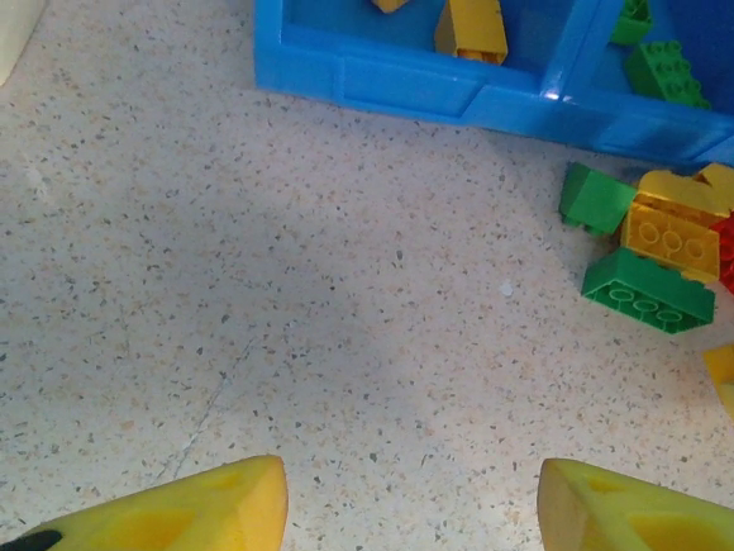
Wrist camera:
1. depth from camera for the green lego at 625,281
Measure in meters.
0.261 meters.
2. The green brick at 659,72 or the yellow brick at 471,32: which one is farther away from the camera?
The green brick.
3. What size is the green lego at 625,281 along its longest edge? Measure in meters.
0.070 meters.
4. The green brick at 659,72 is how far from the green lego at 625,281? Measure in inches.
6.5 inches.
